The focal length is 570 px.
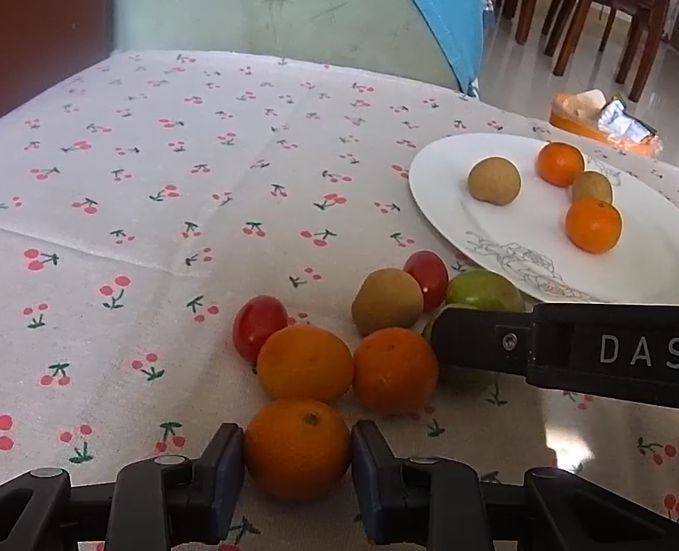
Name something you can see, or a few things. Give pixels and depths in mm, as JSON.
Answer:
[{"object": "brown fruit", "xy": [387, 301], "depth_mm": 210}, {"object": "cherry cloth", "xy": [75, 201], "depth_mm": 254}, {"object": "orange", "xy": [298, 448], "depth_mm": 136}, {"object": "white plate", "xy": [673, 261], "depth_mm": 300}]

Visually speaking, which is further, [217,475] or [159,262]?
[159,262]

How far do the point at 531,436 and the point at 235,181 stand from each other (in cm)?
19.4

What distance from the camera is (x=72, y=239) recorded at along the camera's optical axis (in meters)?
0.232

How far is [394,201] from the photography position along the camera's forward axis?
30.9cm

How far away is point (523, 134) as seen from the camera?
42.7 centimetres

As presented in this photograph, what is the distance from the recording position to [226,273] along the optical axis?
0.759ft

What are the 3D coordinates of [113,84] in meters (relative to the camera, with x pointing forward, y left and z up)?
(0.382, 0.167, 0.145)

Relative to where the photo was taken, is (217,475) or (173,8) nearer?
(217,475)

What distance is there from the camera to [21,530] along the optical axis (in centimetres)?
6.7

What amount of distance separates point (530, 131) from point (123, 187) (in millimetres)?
321

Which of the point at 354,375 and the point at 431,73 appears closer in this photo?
the point at 354,375

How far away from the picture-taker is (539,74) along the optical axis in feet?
6.530

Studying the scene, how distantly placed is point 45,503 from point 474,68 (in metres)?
0.468

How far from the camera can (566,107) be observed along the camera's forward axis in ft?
2.889

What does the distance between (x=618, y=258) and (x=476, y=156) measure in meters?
0.113

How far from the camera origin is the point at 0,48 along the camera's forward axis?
308mm

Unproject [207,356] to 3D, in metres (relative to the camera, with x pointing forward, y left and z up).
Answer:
(0.196, 0.047, -0.029)
